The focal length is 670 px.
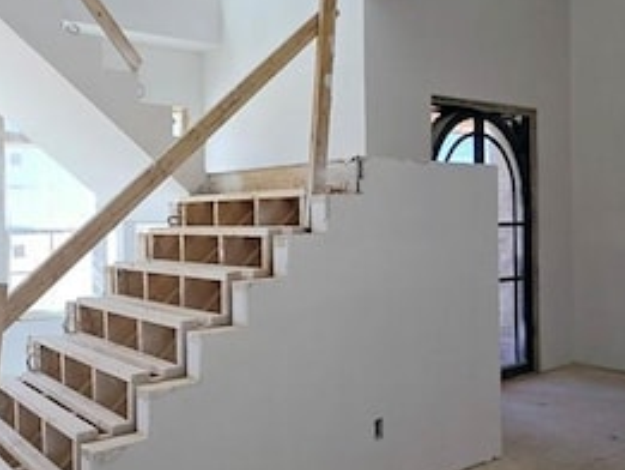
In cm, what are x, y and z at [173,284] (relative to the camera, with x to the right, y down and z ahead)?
(-71, 25, 329)

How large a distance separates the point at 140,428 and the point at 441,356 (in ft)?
6.01

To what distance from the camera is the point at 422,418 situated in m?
3.66

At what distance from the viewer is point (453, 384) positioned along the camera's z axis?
3.86 m

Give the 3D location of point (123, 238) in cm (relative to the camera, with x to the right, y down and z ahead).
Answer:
(-168, 3, 564)

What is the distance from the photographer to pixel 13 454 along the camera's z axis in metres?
2.60

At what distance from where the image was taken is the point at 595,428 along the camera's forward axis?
15.6 ft

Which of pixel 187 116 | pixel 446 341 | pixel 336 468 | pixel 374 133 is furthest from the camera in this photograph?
pixel 187 116

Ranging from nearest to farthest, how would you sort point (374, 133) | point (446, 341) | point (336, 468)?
point (336, 468) < point (446, 341) < point (374, 133)

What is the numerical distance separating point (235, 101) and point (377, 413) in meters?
1.65

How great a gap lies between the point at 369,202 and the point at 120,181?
184 centimetres

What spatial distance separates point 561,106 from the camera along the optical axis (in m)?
6.37

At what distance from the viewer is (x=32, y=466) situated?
2.45 m

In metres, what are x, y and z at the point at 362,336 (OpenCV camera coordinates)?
(0.19, 0.48, 3.32)

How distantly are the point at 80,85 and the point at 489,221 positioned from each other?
2405 millimetres

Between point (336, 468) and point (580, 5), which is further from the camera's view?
point (580, 5)

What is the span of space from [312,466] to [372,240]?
42.2 inches

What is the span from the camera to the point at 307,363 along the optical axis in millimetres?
3059

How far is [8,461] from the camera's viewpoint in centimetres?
266

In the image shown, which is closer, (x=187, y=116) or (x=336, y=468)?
(x=336, y=468)

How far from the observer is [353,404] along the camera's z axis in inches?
129

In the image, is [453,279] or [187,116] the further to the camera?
[187,116]

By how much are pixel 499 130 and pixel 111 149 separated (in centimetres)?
332
